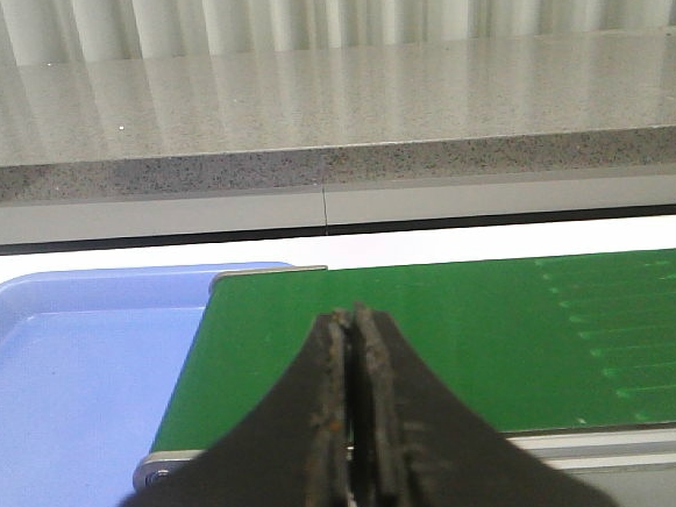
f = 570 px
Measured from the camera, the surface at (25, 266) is 0.569 m away.
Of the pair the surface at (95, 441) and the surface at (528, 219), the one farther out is the surface at (528, 219).
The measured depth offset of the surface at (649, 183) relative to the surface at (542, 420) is 0.309 m.
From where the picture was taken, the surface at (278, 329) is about 0.331 m away.
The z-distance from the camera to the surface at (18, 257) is 0.589 m.
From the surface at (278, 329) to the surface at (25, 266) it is 0.362 m.
